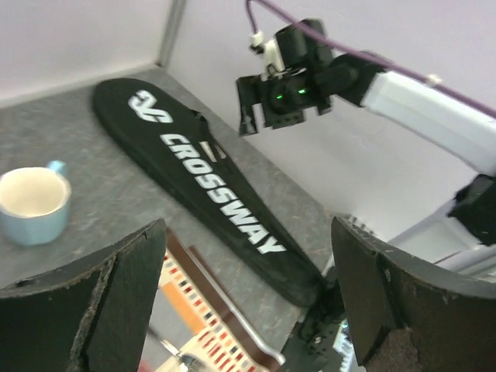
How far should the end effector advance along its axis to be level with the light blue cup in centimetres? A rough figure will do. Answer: Roughly 18cm
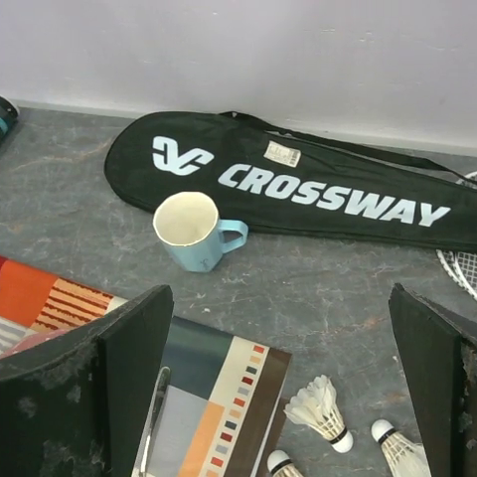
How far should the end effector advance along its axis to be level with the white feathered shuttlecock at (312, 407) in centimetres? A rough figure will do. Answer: Roughly 7cm
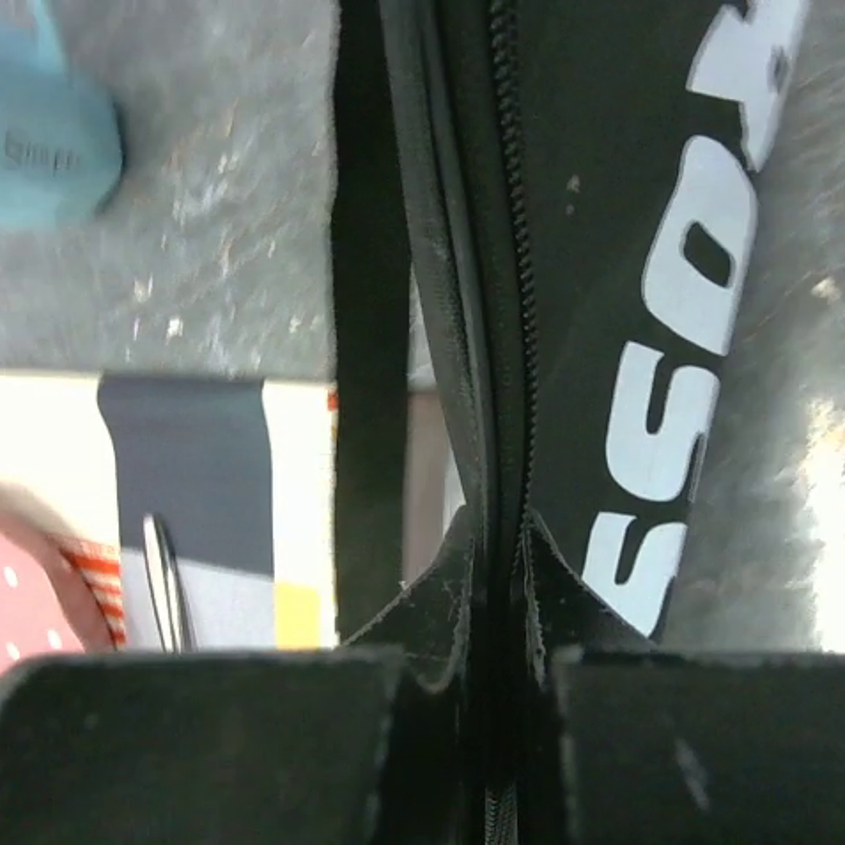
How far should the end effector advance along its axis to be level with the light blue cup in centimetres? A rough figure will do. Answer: Roughly 17cm
